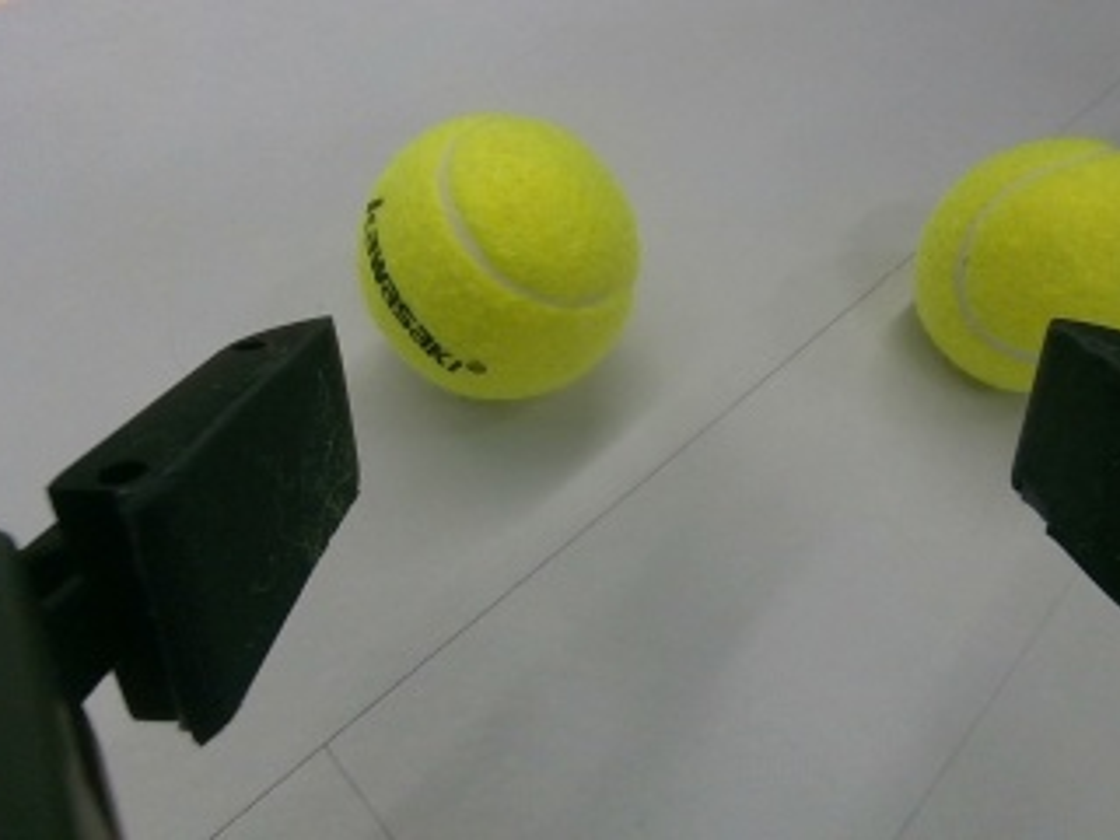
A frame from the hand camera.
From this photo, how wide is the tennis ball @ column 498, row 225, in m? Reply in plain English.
0.061 metres, roughly.
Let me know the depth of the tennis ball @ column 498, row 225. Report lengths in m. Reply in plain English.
That's 0.152 metres.
